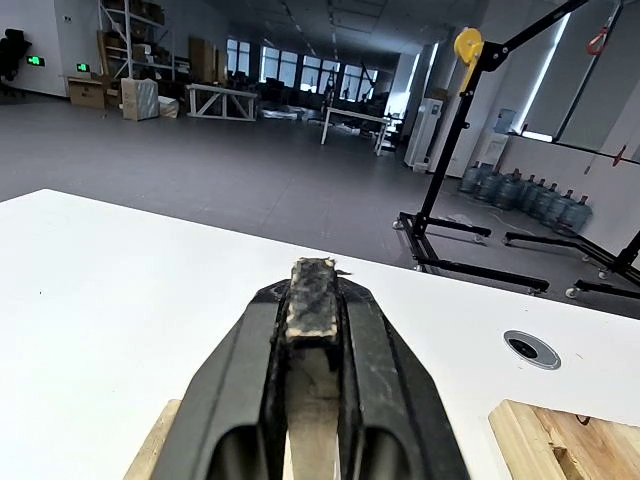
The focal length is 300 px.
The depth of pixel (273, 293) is 8.1 centimeters.
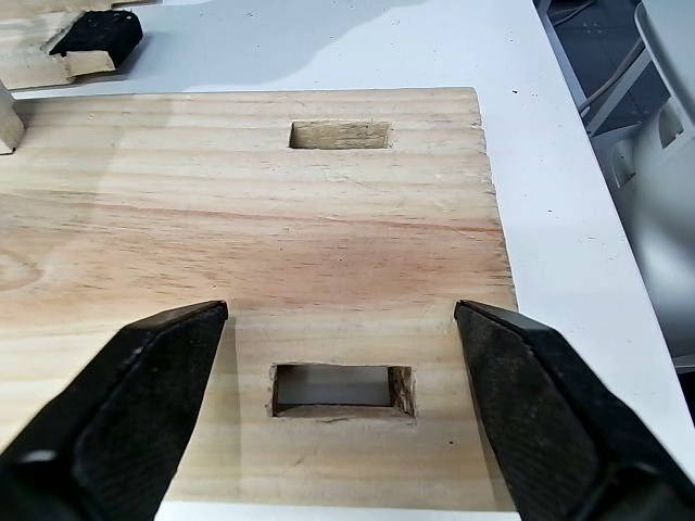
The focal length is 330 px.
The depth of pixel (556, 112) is 16.2 centimeters.
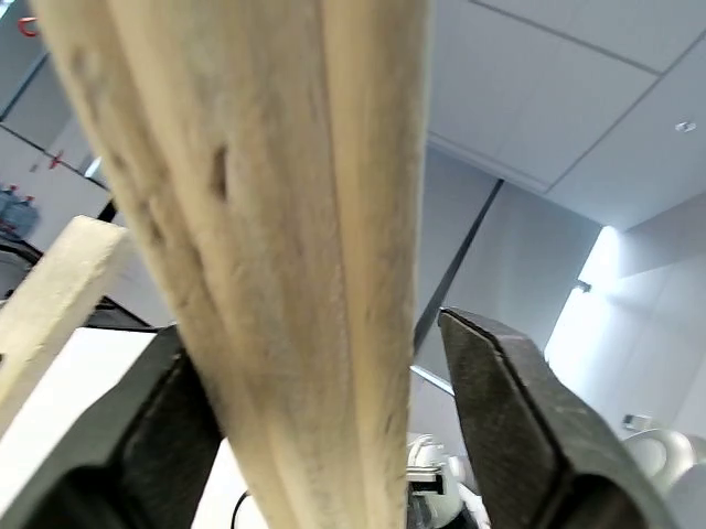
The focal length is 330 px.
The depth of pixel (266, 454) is 7.7 centimeters.
